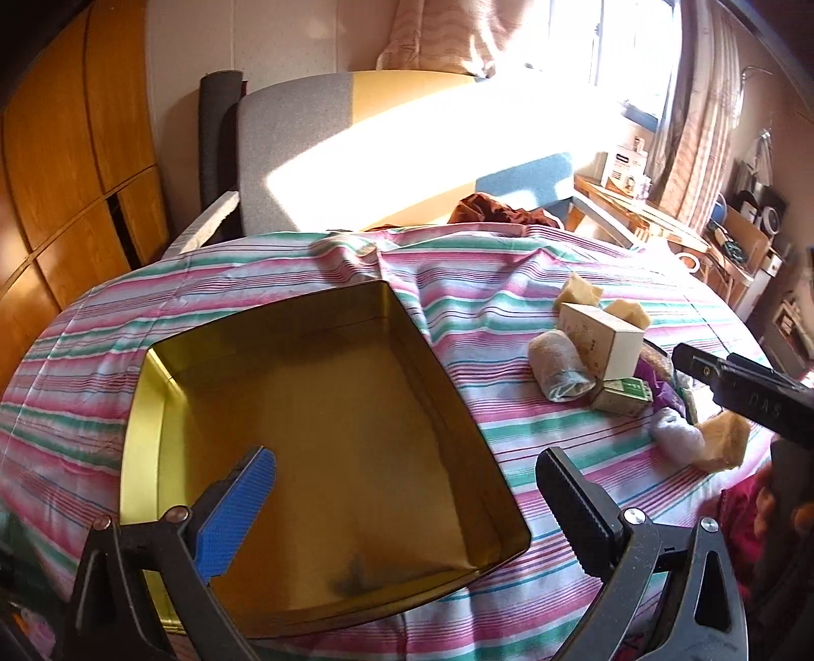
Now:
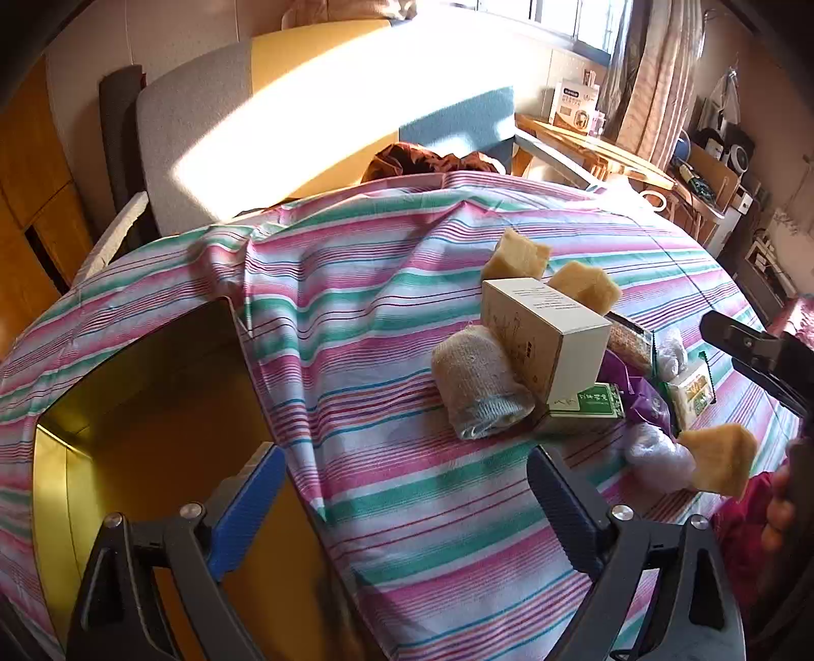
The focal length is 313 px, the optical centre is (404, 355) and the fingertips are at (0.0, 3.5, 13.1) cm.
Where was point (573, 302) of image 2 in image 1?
[620, 320]
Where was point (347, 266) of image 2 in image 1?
[458, 283]
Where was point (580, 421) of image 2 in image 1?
[622, 400]
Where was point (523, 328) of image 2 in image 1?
[589, 331]
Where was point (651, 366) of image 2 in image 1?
[672, 379]
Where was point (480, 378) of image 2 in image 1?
[564, 357]
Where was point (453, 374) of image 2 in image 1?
[546, 354]
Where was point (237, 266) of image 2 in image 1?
[370, 266]
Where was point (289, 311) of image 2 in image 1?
[418, 305]
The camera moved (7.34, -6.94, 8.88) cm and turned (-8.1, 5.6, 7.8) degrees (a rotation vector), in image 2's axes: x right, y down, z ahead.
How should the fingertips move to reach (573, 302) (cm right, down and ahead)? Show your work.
In image 1: (620, 320)
Lens distortion: too large to triangulate
Depth by eye ~ 19.9 cm
Right of the camera ~ 12.1 cm
Down from the camera ~ -3.8 cm
From the fingertips = (right, down, depth) - fingertips = (12.1, -3.8, 19.9) - (0.0, 3.5, 13.1) = (12.1, -7.3, 6.8) cm
Would the fingertips close on that exact spot? no
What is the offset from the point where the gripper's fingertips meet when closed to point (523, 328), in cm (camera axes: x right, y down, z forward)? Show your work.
In image 1: (589, 331)
Lens distortion: too large to triangulate
Depth by eye ~ 19.5 cm
Right of the camera ~ 7.8 cm
Down from the camera ~ -1.8 cm
From the fingertips = (right, down, depth) - fingertips = (7.8, -1.8, 19.5) - (0.0, 3.5, 13.1) = (7.8, -5.3, 6.4) cm
Would the fingertips close on that exact spot? no
